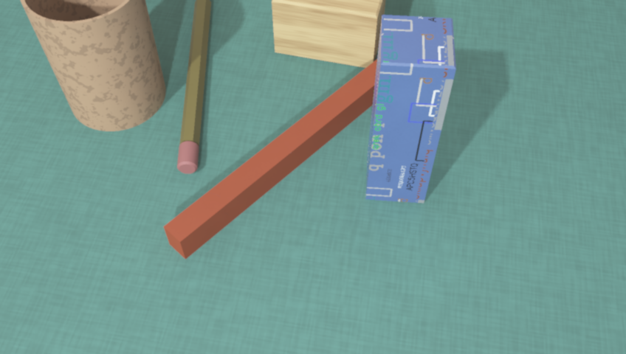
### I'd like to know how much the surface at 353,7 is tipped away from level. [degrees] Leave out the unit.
0

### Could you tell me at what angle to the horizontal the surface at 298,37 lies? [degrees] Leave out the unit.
90

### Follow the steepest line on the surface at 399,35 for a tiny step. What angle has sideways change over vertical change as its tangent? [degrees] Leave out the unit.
90

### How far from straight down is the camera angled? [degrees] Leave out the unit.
36

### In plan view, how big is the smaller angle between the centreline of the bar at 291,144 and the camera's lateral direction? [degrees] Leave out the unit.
46

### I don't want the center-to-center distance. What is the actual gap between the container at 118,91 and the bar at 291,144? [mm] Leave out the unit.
68

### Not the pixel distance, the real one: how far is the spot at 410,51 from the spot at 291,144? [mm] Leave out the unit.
92

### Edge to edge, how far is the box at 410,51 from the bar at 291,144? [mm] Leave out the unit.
20

